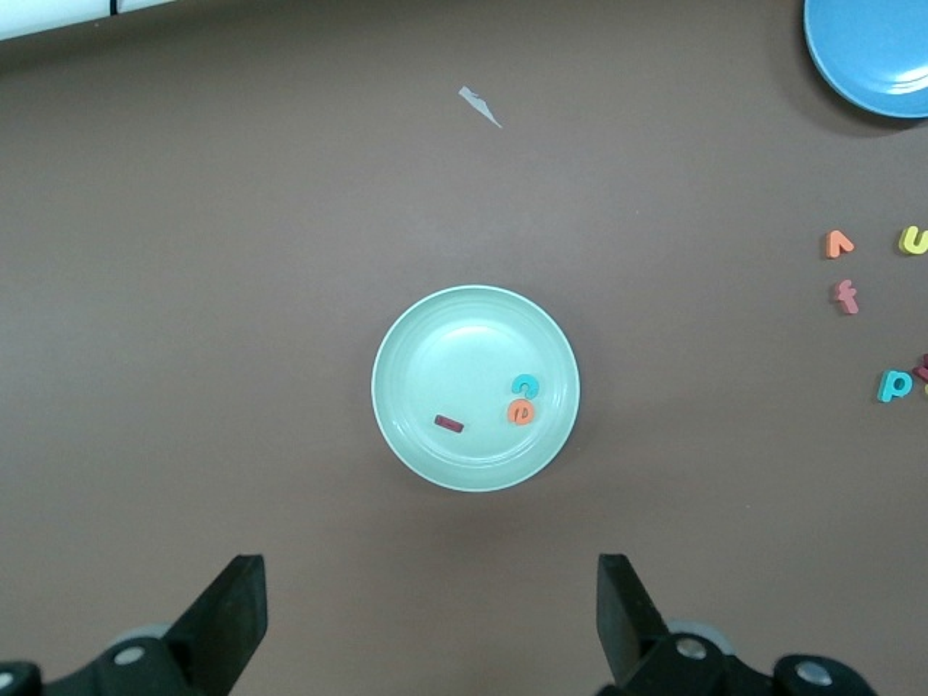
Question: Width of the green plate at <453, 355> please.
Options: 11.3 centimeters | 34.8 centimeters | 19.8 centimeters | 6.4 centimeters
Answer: 19.8 centimeters

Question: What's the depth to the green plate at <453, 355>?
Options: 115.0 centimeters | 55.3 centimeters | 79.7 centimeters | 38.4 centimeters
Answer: 55.3 centimeters

